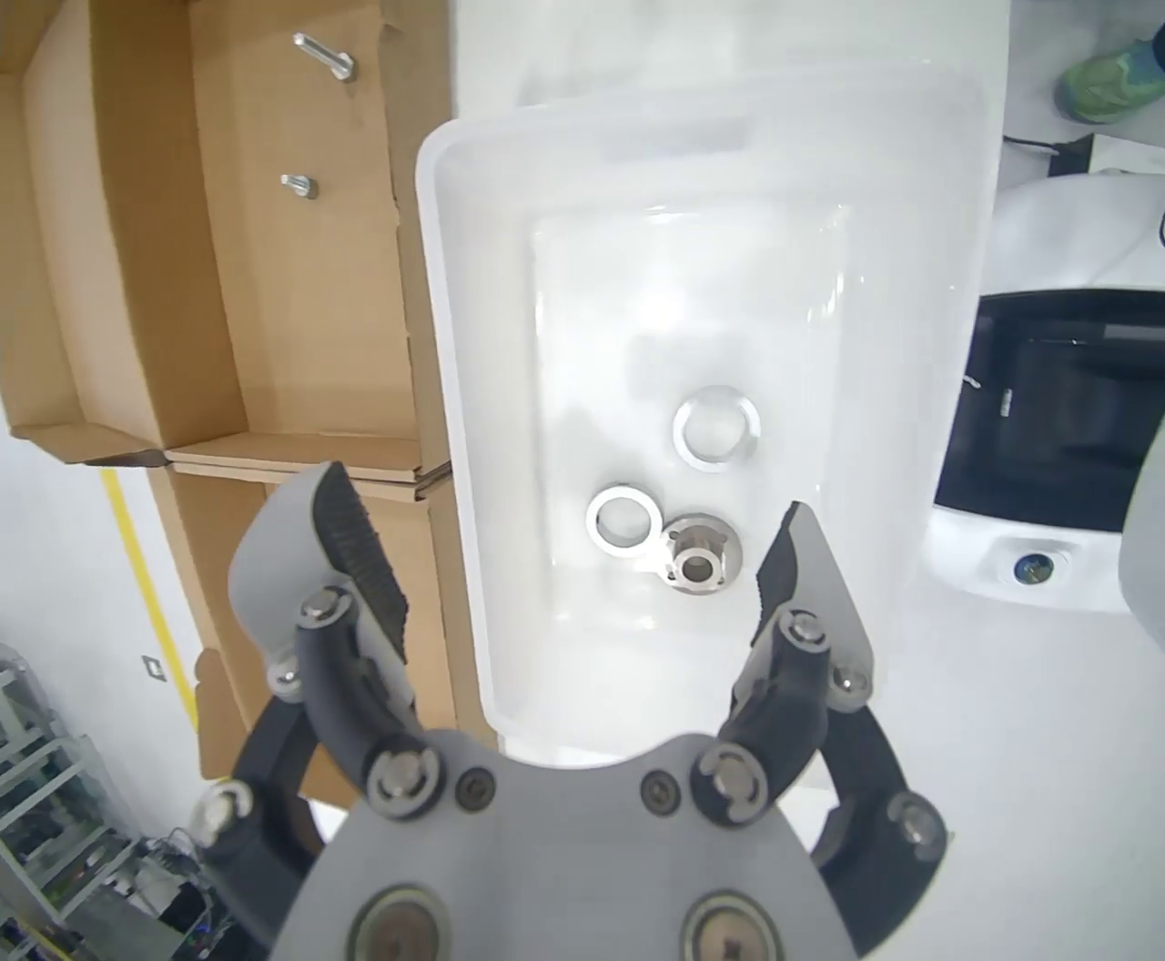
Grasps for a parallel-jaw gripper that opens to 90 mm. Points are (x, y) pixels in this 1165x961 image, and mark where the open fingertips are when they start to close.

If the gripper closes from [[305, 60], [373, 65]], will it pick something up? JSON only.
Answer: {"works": true}

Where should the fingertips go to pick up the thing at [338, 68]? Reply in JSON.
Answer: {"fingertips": [[318, 63], [359, 62]]}

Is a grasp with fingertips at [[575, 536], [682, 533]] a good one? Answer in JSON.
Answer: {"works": false, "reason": "blocked"}

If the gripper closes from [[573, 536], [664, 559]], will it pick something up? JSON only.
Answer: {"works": false, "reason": "slips"}

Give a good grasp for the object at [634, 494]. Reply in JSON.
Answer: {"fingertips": [[620, 561], [630, 467]]}

